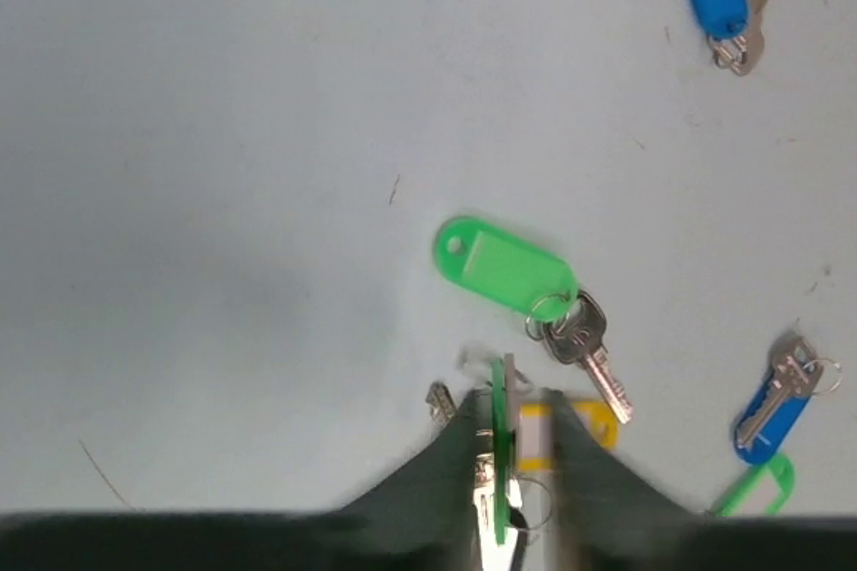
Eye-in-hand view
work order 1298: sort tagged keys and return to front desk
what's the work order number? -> 1298
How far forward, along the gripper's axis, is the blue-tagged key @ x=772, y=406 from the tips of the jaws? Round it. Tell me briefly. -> Close to 6 centimeters.
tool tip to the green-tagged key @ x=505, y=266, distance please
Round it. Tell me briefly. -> 7 centimeters.
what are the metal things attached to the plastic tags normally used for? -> opening locks
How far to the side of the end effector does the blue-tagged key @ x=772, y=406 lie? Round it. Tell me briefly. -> 10 centimeters to the right, approximately.
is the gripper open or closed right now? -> it looks closed, with its fingers pinched around a green tag.
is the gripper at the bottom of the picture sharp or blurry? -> pretty blurry
